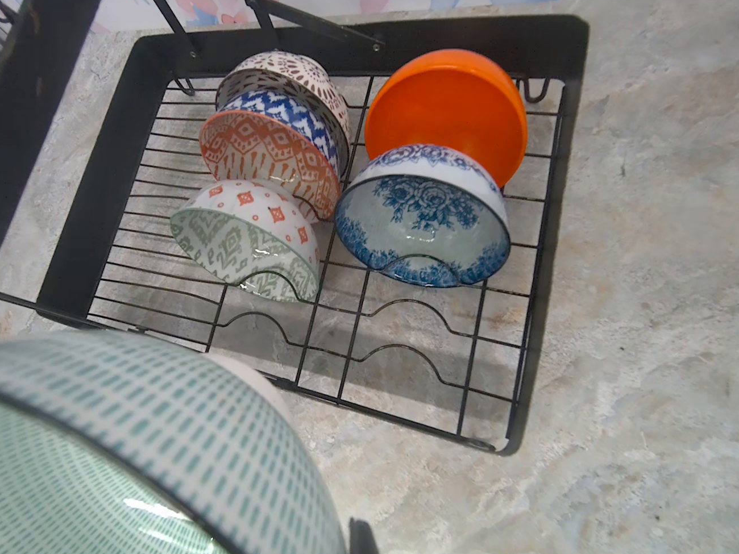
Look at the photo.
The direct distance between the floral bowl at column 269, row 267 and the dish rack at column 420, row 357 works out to 6 inches.
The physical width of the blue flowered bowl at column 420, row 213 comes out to 5 inches.
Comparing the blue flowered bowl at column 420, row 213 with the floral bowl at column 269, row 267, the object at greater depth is the floral bowl.
